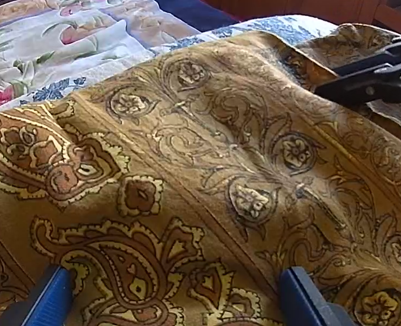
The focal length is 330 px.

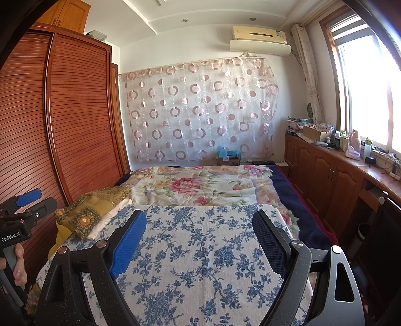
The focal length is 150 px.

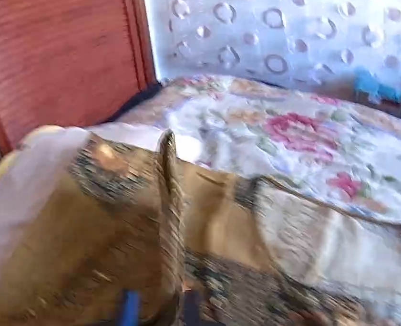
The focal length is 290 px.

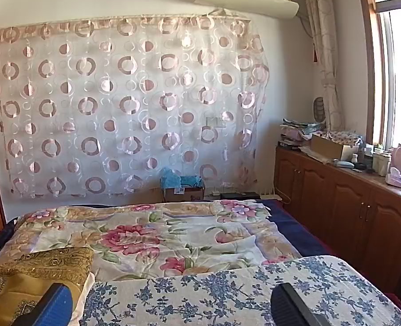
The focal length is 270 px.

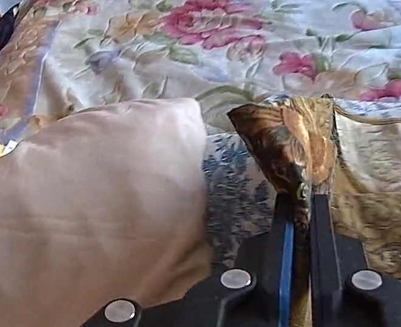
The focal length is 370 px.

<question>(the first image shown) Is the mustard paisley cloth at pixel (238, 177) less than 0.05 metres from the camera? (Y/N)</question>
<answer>N</answer>
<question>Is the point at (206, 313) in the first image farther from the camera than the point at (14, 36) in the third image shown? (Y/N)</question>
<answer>N</answer>
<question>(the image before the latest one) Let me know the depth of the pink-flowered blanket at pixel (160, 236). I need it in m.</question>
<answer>1.136 metres</answer>
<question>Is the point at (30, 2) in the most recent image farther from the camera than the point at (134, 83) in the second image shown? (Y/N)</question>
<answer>N</answer>
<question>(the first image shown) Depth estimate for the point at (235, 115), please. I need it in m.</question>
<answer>0.148 metres</answer>
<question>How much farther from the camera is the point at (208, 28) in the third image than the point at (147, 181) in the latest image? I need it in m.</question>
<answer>1.647 metres</answer>
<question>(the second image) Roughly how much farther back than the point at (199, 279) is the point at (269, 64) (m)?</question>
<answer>1.307 metres</answer>
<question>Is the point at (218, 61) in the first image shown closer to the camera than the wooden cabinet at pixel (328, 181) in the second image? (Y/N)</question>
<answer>Y</answer>
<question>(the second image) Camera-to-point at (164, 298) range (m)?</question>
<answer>0.256 metres</answer>
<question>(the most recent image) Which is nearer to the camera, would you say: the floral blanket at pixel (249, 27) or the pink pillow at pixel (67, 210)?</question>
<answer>the pink pillow</answer>
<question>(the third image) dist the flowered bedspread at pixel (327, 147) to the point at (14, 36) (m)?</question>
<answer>0.880 metres</answer>
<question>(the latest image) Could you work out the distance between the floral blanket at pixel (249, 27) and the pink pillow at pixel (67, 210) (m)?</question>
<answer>0.755 metres</answer>
